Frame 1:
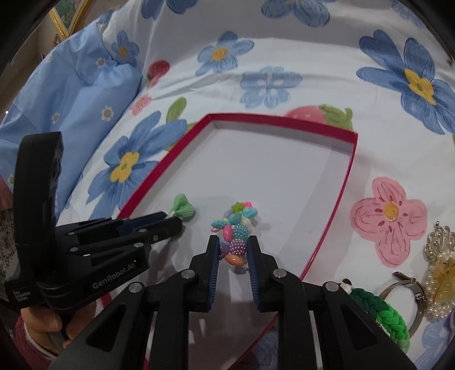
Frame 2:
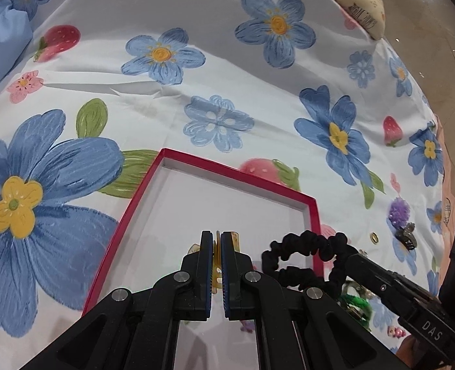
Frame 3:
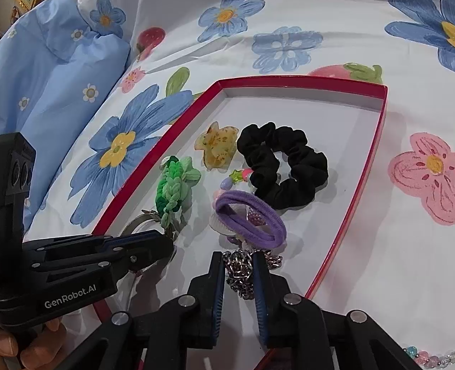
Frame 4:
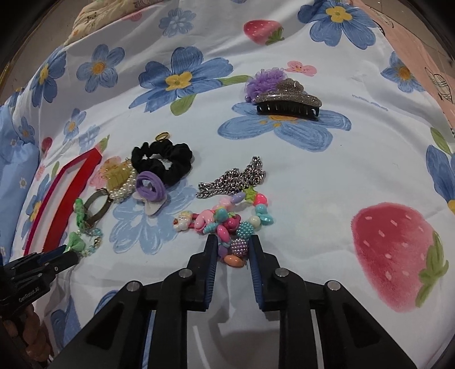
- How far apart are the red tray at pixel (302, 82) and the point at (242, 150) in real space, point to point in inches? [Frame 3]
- Straight line: 4.0 inches.
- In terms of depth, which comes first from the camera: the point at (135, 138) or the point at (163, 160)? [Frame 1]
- The nearer one is the point at (163, 160).
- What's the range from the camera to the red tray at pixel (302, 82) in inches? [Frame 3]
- 7.9 inches from the camera.
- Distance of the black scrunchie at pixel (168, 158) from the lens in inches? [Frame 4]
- Close to 7.5 inches.
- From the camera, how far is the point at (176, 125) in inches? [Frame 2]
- 11.2 inches or so.
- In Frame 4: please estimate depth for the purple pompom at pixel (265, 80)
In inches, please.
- It's 9.4 inches away.
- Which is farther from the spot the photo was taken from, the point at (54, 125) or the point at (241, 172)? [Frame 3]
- The point at (54, 125), I'd say.
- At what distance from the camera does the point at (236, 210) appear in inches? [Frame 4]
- The point at (236, 210) sits about 5.9 inches away.
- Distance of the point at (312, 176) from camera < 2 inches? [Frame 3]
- no
